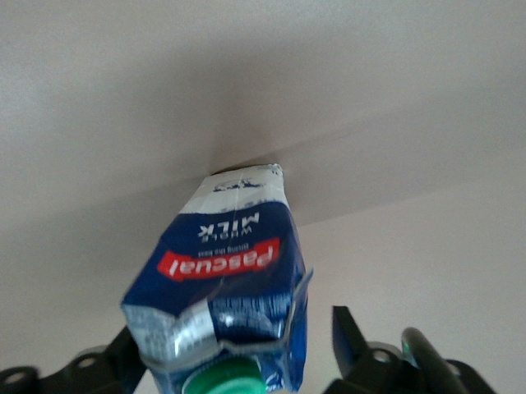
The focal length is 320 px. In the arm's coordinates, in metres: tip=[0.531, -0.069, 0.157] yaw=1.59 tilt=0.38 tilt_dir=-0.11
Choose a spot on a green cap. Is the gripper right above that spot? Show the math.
Green cap: at (236, 375)
Spot straight below the gripper: (260, 181)
Gap right in the image ~ 0.002 m
Gap up in the image ~ 0.020 m, ignoring height (the point only appears below the landing spot because of the viewpoint)
Image right, in the arm's axes = (cos(yaw), sin(yaw)) = (cos(1.59), sin(1.59)) = (-0.019, 1.000)
Image up, in the arm's axes = (-sin(yaw), cos(yaw)) = (-1.000, -0.019)
Move = gap right * image right + gap up * image up = 0.002 * (-0.019, 1.000) + 0.020 * (-1.000, -0.019) = (-0.020, 0.002) m
Goal = tip + move = (0.531, -0.069) + (-0.020, 0.002) = (0.511, -0.067) m
Length of the move = sqrt((-0.020)**2 + 0.002**2) = 0.02010 m
Lined up (within 0.02 m)? 0.02010 >= 0.02, so no
